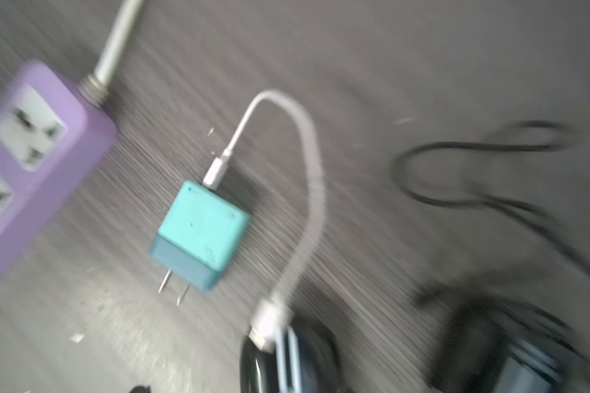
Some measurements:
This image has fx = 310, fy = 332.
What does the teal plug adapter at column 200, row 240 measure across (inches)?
Somewhere near 1.6 inches.

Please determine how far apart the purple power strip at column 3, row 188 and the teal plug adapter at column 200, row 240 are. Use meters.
Somewhere around 0.122 meters.

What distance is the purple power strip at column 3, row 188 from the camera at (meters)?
Estimated at 0.182 meters.

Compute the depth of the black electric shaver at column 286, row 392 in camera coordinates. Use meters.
Looks like 0.153 meters.

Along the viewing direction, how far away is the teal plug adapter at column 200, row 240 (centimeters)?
That's 16.1 centimeters.

